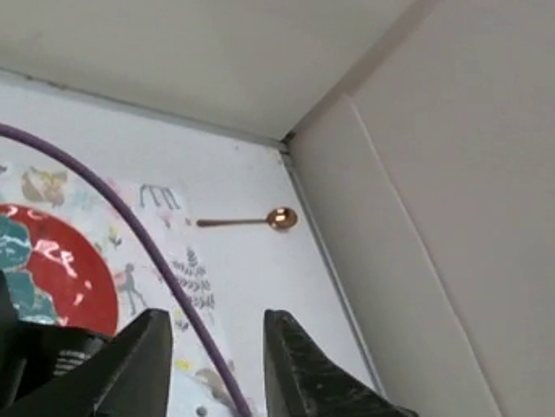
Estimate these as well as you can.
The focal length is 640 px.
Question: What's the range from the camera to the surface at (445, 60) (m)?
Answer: 1.047m

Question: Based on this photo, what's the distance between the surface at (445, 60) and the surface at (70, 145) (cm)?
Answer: 60.0cm

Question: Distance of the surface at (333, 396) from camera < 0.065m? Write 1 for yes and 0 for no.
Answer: 0

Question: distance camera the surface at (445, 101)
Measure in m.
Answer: 1.041m

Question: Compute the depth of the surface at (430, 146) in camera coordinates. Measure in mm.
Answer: 1051mm

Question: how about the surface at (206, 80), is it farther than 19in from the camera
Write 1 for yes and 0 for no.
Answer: 1

